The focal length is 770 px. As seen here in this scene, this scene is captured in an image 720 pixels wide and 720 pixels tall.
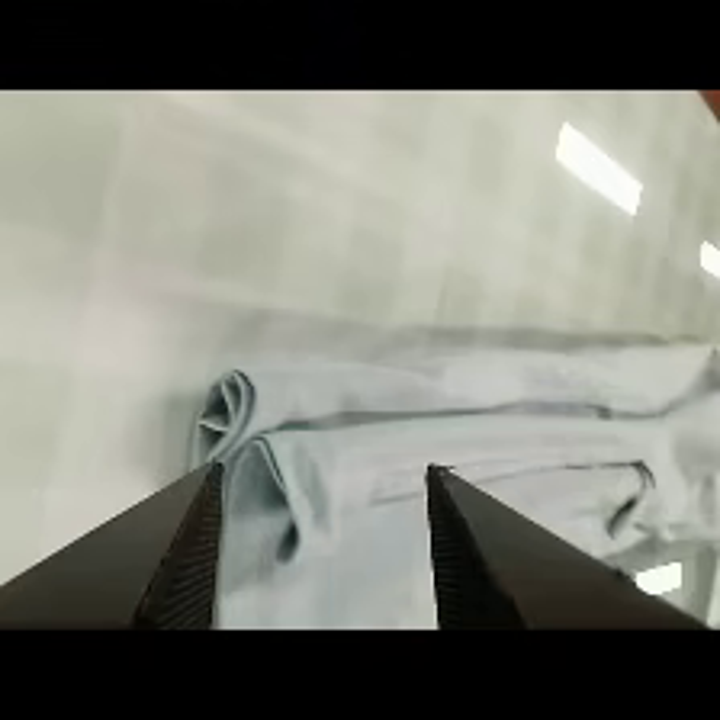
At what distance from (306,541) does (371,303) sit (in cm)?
10.8

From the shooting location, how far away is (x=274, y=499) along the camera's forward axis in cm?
31.4

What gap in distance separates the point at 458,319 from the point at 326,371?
102 millimetres

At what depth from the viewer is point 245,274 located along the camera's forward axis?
0.284m

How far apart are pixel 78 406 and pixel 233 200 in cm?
9.0

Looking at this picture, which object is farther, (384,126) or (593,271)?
(593,271)

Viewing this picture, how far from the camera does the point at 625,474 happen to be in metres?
0.588

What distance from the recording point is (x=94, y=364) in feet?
0.801

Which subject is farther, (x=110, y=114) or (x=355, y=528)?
(x=355, y=528)

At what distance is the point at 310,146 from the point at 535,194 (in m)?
0.185

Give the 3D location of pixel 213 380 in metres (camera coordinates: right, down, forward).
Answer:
(-0.044, 0.003, 0.282)

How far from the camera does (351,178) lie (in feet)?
1.045

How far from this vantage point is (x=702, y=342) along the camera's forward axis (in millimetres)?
715

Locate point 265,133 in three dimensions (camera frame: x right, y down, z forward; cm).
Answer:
(-2.5, -8.7, 27.9)

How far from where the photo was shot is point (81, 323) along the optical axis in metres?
0.238

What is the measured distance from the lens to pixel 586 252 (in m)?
0.498

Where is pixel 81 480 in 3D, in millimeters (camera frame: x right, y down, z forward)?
(-81, 35, 248)

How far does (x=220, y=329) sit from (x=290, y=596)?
5.06 inches

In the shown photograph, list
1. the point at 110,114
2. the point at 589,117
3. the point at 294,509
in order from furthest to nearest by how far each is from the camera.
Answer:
the point at 589,117
the point at 294,509
the point at 110,114

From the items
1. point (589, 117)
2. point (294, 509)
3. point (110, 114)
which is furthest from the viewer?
point (589, 117)

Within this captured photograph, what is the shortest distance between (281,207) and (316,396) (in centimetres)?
7.9

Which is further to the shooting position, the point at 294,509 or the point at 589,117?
the point at 589,117

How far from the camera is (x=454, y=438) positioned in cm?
41.0
